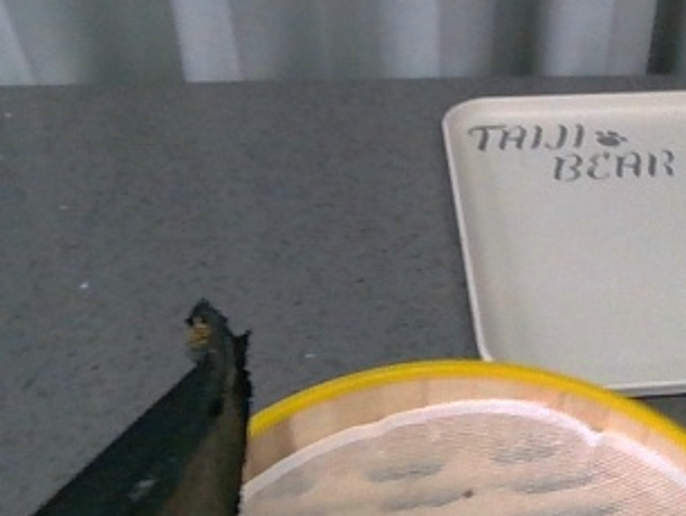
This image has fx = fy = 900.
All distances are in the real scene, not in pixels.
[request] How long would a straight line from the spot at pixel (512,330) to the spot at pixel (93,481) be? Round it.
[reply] 38 cm.
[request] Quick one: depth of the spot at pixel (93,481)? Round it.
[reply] 8 cm.
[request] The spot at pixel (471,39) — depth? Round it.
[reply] 65 cm.
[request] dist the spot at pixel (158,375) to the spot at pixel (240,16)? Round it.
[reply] 32 cm.
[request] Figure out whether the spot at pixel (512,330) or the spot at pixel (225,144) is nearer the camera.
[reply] The spot at pixel (512,330).
